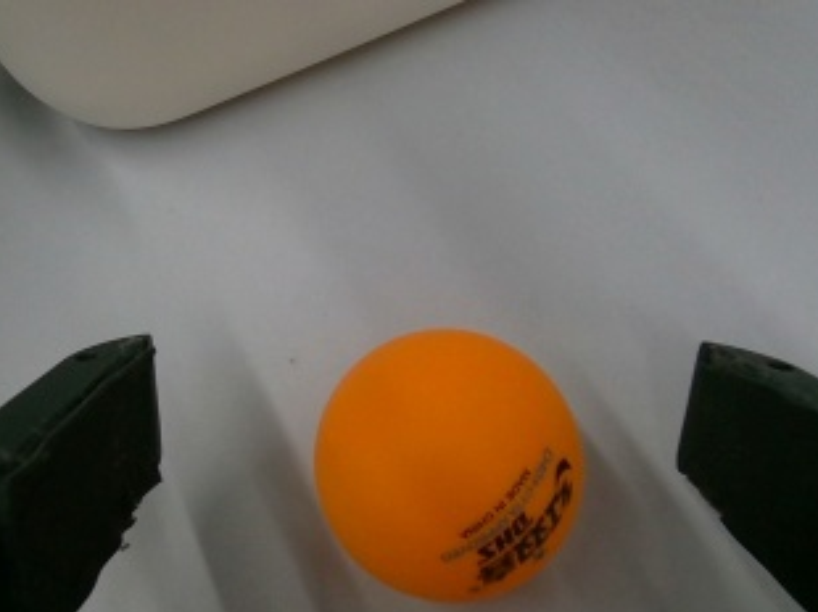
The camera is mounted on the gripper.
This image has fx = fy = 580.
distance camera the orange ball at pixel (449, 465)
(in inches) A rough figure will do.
3
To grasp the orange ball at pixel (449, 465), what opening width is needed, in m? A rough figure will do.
0.04
